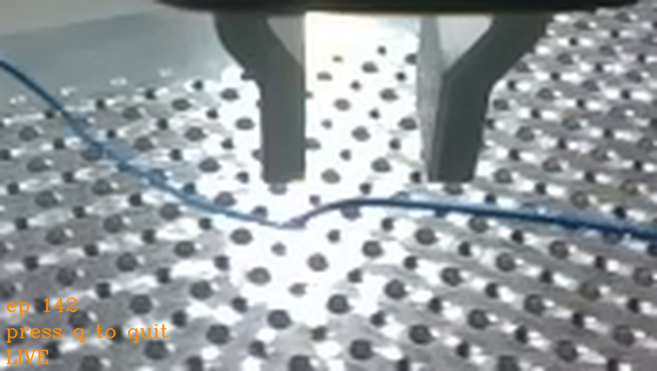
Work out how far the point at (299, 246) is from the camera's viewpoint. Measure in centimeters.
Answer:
39.4
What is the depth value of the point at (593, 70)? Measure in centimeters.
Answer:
47.9
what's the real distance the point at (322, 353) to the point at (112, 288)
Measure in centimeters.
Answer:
7.3
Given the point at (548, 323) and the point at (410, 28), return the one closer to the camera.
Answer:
point at (548, 323)
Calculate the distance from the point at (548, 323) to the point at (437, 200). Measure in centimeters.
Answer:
6.3
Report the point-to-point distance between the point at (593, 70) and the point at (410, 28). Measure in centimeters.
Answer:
7.9
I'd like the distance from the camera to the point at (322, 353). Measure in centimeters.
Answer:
36.0
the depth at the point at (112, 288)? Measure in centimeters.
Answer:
37.7
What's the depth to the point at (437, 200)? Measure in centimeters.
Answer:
41.3
